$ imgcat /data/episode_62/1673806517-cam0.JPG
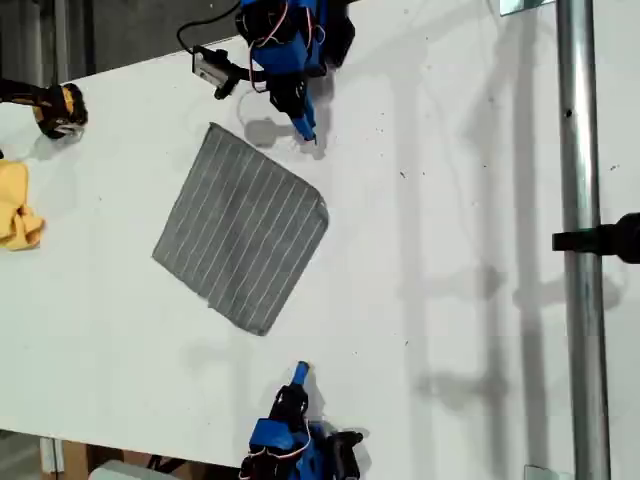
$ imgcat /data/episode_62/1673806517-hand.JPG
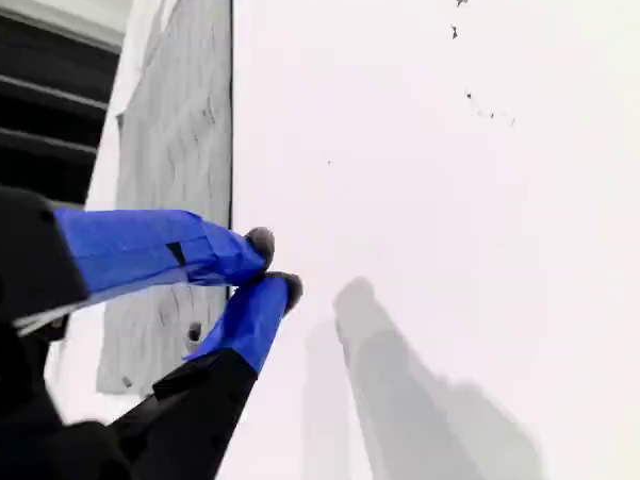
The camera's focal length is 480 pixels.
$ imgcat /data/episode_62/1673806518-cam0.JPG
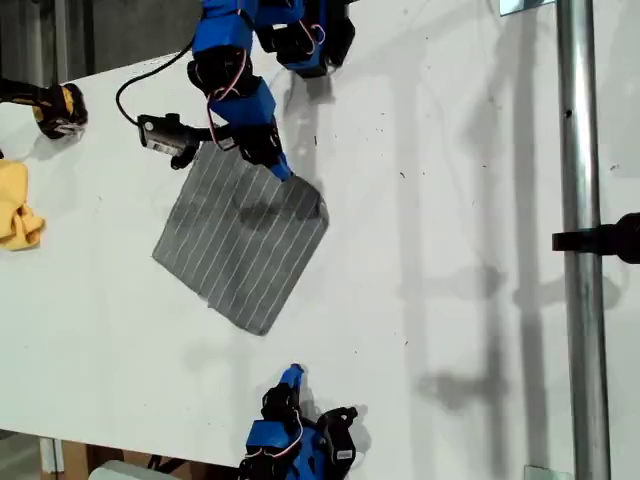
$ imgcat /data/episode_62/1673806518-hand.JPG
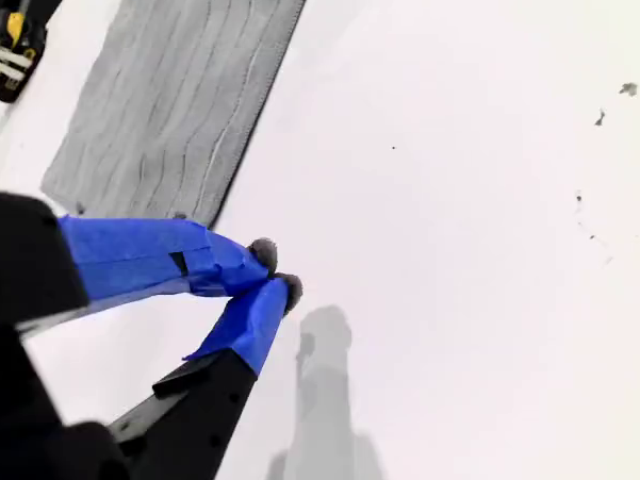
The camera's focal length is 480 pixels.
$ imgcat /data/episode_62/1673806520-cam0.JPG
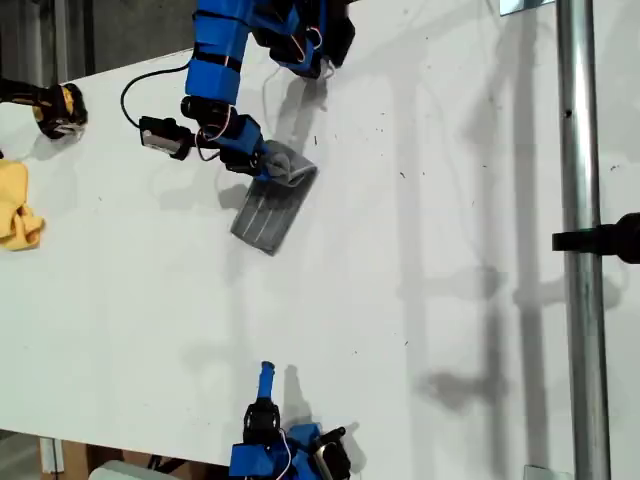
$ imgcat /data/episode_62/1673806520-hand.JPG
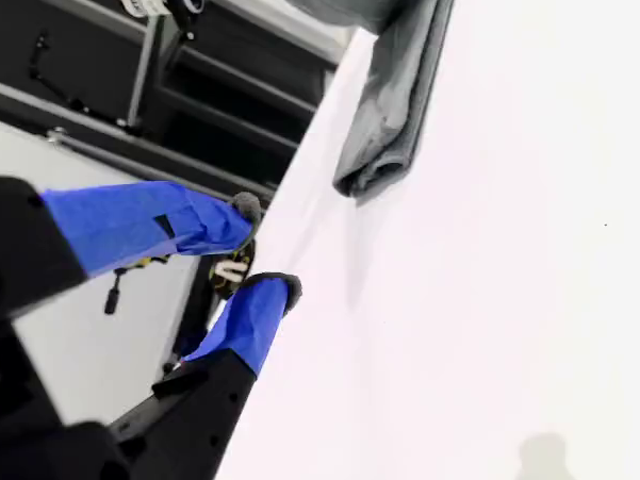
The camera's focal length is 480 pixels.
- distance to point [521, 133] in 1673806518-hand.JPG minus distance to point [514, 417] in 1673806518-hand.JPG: 0.020 m
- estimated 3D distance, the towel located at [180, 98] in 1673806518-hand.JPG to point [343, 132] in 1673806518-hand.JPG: 0.154 m
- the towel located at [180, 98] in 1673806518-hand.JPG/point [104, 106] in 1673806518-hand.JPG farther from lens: point [104, 106] in 1673806518-hand.JPG
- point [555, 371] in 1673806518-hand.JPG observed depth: 0.115 m
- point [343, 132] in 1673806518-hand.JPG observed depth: 0.189 m
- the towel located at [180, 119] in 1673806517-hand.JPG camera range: 0.356 m
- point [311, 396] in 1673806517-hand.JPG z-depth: 0.175 m
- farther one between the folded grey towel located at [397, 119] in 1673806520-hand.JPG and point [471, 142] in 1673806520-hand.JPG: the folded grey towel located at [397, 119] in 1673806520-hand.JPG
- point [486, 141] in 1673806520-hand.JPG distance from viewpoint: 0.263 m
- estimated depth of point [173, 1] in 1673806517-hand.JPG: 0.432 m
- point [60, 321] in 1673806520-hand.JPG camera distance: 0.942 m
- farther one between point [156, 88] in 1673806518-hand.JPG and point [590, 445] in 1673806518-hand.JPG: point [156, 88] in 1673806518-hand.JPG
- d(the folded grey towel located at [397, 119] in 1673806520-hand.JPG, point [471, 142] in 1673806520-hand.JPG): 0.085 m
